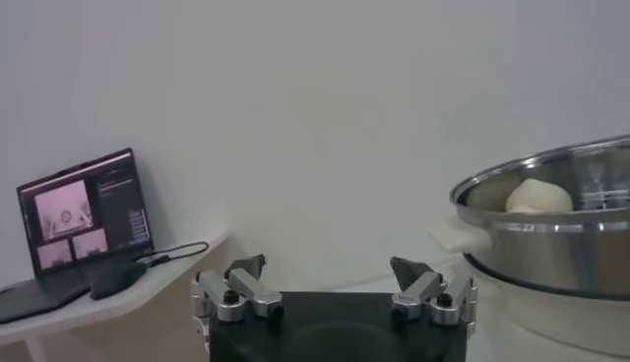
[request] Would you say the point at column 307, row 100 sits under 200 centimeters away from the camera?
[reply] yes
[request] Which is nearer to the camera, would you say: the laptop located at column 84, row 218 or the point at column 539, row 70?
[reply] point at column 539, row 70
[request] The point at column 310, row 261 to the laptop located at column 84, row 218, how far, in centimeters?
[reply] 59.3
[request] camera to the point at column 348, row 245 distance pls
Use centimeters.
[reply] 75.0
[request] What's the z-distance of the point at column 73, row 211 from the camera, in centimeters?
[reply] 83.0
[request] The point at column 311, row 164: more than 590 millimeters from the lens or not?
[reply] yes
